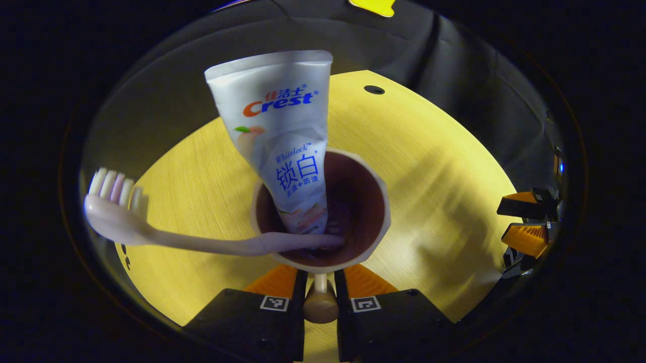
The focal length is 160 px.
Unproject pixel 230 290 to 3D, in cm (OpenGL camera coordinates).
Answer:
(-5.2, -6.7, -6.0)

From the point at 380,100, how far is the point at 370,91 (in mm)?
45

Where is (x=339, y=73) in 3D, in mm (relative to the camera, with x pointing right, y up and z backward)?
(50, 374, -372)

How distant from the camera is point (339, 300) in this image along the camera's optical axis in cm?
7.0

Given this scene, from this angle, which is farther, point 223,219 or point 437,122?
point 437,122

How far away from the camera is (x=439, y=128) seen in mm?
297

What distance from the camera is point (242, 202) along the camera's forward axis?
0.197 metres

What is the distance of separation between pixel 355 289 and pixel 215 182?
23.7 centimetres

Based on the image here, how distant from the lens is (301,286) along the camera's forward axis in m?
0.083

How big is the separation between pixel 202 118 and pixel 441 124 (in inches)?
22.09

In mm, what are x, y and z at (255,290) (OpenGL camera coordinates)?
(-41, -73, -71)

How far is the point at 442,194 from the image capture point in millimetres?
210

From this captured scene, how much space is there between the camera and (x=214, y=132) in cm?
25.3

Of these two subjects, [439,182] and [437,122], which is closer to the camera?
[439,182]

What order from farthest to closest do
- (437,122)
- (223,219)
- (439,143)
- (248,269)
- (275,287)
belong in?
(437,122), (439,143), (223,219), (248,269), (275,287)

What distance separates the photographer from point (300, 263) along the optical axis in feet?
0.272

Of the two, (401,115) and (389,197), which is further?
(401,115)

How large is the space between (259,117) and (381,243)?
0.636ft

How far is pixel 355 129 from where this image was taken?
262 millimetres

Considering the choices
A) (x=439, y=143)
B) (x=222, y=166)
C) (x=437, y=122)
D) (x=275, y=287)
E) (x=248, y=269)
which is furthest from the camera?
(x=437, y=122)

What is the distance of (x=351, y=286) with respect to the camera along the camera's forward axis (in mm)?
81

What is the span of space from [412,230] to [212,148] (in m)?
0.353

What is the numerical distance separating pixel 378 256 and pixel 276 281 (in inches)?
5.24
